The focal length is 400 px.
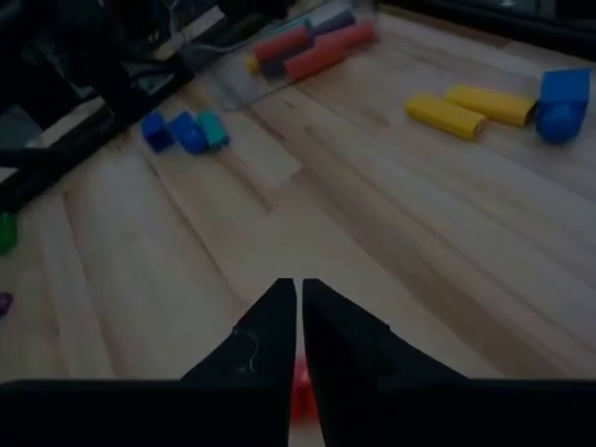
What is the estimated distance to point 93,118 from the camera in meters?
0.635

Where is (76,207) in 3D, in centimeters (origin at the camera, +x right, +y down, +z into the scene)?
(-30.8, -2.2, 53.6)

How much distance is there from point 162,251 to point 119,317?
8.1 cm

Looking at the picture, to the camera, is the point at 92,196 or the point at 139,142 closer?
the point at 92,196

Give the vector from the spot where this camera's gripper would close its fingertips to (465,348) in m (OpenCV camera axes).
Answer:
(0.113, 0.067, 0.179)

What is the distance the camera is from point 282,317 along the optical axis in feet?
0.264

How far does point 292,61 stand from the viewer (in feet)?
1.703

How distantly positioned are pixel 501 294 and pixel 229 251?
9.37 inches

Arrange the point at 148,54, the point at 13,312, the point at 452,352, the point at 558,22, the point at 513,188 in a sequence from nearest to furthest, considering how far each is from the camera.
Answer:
the point at 452,352
the point at 513,188
the point at 558,22
the point at 13,312
the point at 148,54

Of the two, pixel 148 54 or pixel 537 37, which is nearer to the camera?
pixel 537 37

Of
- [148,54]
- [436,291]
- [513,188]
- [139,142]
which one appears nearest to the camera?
[436,291]

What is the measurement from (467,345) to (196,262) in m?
0.255

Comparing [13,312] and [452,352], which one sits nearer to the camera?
[452,352]

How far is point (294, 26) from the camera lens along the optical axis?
0.575 metres

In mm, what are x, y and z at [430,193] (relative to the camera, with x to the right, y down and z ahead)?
(115, -27, 369)

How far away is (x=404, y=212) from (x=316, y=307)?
0.294 meters

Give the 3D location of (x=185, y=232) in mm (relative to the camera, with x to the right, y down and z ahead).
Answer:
(-125, 10, 439)

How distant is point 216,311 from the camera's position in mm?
369

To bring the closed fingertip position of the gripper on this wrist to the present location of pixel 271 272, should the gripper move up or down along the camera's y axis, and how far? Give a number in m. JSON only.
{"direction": "down", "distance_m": 0.026}

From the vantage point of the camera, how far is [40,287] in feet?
1.534

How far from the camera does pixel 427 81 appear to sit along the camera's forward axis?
453 mm

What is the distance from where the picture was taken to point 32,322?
0.438m

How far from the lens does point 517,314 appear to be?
0.953 feet

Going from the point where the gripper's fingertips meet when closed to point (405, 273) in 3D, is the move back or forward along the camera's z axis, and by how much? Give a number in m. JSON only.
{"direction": "forward", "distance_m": 0.224}

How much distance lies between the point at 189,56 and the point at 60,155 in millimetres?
256

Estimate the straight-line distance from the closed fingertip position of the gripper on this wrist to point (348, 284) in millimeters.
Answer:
239

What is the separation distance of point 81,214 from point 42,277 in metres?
0.097
